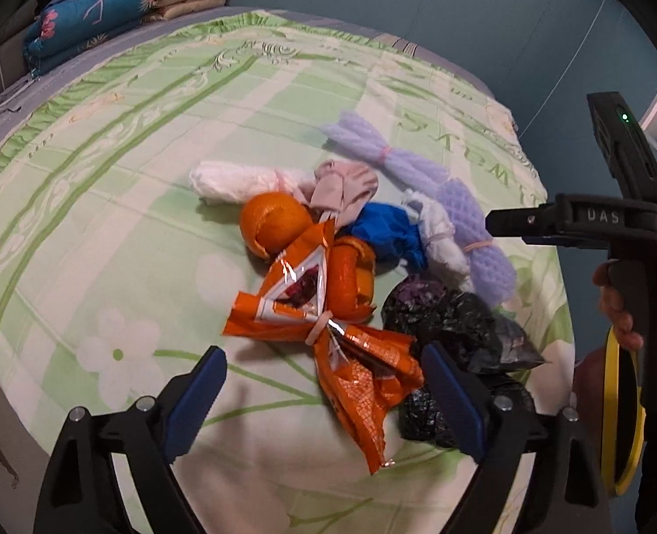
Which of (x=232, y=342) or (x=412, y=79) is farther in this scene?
(x=412, y=79)

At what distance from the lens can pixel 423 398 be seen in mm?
153

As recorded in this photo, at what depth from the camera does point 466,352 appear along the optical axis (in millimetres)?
142

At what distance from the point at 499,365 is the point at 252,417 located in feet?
0.58

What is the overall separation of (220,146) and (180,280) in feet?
0.56

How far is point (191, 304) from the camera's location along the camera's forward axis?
169 millimetres

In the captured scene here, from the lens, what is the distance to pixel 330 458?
13.6 centimetres

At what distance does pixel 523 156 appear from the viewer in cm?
48.0

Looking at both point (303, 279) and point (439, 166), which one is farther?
point (439, 166)

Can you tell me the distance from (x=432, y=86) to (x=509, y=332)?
2.072 ft

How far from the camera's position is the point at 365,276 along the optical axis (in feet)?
0.62

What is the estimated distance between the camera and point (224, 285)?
0.599ft

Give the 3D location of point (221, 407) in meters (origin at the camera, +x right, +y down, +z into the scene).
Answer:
(-0.064, 0.085, 0.138)

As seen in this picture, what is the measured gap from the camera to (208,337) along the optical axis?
0.16 meters

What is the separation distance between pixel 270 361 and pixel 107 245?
0.17 m

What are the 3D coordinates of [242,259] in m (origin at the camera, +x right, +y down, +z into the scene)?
(-0.064, -0.006, 0.197)

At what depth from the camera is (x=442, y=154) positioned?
0.36 metres

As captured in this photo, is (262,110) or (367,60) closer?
(262,110)

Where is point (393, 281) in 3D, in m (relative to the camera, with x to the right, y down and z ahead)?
(0.054, 0.012, 0.219)

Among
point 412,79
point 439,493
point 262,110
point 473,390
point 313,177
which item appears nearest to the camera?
point 473,390

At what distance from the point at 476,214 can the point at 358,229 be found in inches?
5.27

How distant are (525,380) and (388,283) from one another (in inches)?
6.96

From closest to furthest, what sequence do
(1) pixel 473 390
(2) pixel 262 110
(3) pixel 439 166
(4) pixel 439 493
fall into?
(1) pixel 473 390, (4) pixel 439 493, (3) pixel 439 166, (2) pixel 262 110
